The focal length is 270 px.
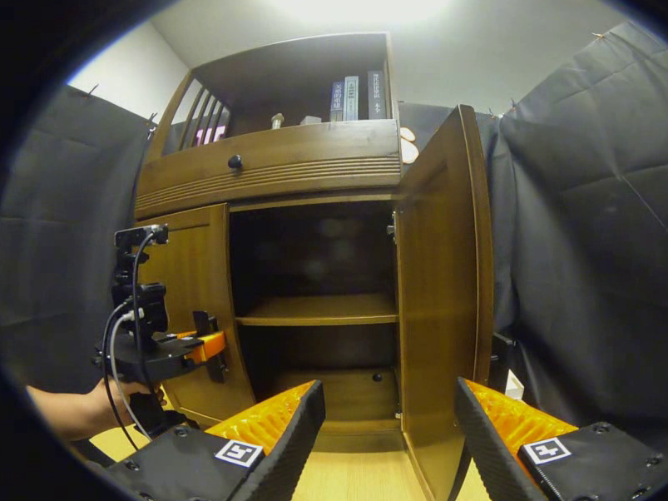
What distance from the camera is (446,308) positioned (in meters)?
0.180

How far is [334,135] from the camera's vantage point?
44.2cm

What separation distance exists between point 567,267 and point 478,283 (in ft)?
2.720

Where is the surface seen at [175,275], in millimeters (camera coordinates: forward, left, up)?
(460, 318, -47)

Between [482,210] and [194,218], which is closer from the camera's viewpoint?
[482,210]

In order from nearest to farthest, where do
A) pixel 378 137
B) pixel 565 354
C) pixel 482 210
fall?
pixel 482 210, pixel 378 137, pixel 565 354

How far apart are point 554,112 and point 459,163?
1.028 metres

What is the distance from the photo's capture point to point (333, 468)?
14.75 inches

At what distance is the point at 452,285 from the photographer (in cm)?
16.8

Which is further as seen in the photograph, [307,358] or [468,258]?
[307,358]

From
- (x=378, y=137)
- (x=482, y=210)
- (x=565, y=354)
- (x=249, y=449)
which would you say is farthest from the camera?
(x=565, y=354)

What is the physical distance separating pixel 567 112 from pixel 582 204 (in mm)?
415

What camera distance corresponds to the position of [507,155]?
3.229ft

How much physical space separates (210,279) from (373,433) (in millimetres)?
471

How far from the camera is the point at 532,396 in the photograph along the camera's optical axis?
0.668 meters

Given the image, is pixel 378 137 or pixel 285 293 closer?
pixel 378 137

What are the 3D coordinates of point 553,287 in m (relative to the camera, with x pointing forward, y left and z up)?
(0.676, -0.741, -0.131)

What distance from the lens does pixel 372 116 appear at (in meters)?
0.563

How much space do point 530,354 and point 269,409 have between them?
3.554 ft

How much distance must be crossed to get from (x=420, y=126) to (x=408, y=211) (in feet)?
3.664

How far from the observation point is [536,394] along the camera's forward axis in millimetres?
658

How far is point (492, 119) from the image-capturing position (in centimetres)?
106.8

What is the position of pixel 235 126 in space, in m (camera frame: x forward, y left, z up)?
(0.879, 0.399, 0.537)
